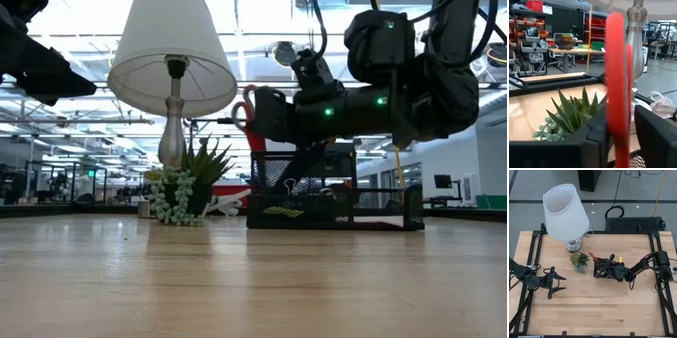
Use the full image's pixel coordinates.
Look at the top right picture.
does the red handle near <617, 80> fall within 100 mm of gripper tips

yep

